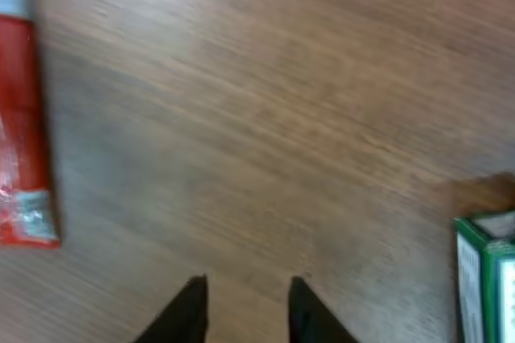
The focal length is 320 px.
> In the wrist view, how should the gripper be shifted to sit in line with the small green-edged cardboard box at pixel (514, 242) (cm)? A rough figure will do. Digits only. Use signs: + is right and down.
(9, -1)
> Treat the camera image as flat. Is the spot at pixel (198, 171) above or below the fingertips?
above
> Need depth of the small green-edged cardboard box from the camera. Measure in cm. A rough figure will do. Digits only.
10
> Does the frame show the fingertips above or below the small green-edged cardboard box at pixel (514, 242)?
below
